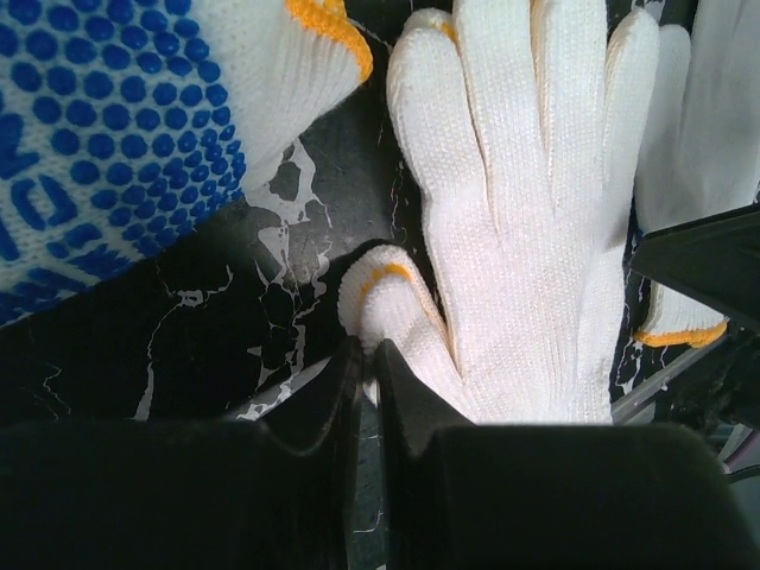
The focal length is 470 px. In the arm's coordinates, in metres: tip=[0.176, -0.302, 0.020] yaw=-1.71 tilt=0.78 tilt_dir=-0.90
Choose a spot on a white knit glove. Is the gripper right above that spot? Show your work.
White knit glove: pixel (518, 131)
Spot straight below the gripper: (356, 339)
Error right in the picture ≈ 0.052 m
Error up in the picture ≈ 0.066 m
Picture right, in the arm's axes = (cos(yaw), sin(yaw)) = (cos(-1.71), sin(-1.71)) = (-0.139, -0.990)
Picture up, in the arm's axes = (-sin(yaw), cos(yaw)) = (0.990, -0.139)
Move = error right × picture right + error up × picture up = 0.052 × (-0.139, -0.990) + 0.066 × (0.990, -0.139) = (0.058, -0.061) m
Goal = tip + move = (0.176, -0.302) + (0.058, -0.061) = (0.234, -0.363) m
Distance to move = √(0.058² + (-0.061)²) = 0.084 m
Lined up (within 0.02 m)? 0.084 ≥ 0.02, so no
